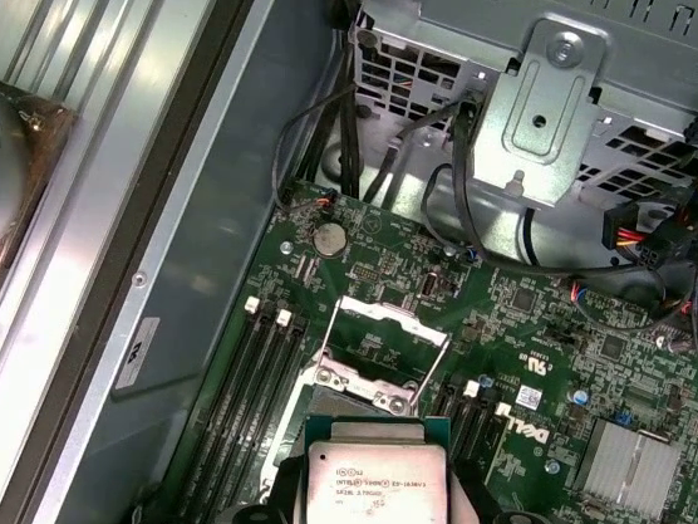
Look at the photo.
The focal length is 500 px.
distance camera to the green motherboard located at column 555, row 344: 300 mm
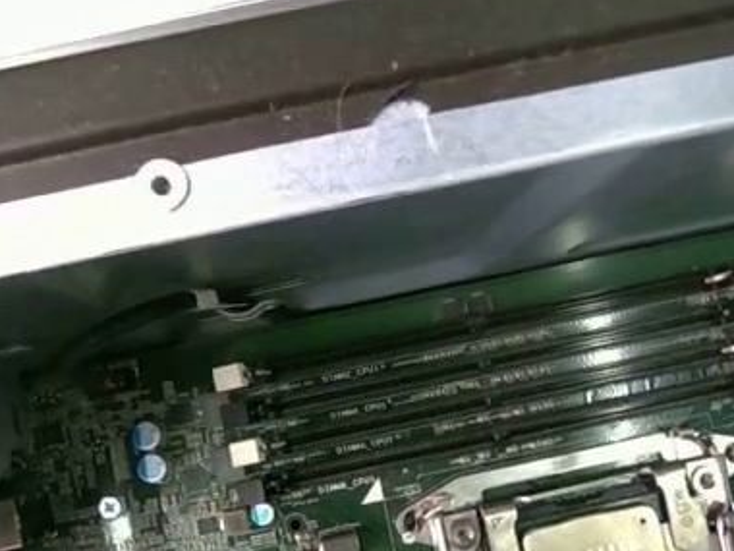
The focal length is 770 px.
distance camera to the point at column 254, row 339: 215 mm
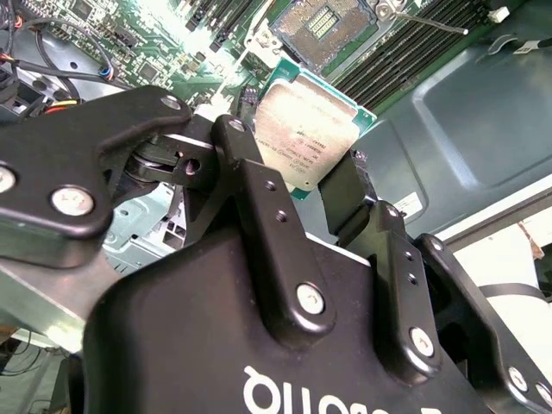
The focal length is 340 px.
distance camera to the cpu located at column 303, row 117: 143 mm
